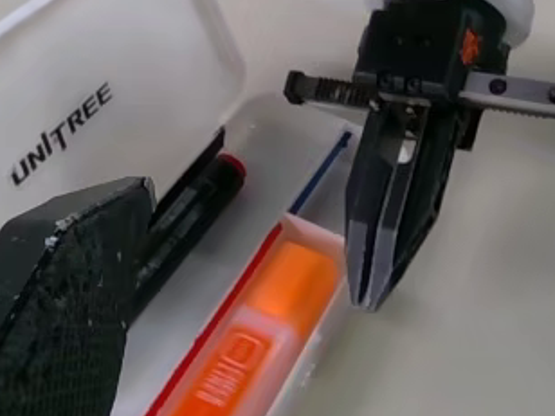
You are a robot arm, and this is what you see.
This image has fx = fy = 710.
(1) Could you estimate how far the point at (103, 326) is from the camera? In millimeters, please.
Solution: 86 millimeters
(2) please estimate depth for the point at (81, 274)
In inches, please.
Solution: 3.1 inches
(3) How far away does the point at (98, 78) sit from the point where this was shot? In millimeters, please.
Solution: 271 millimeters
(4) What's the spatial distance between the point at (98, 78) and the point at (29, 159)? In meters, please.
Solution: 0.041 meters
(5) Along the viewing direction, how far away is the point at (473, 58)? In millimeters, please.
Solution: 249 millimeters
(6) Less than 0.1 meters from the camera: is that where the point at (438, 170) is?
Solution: no
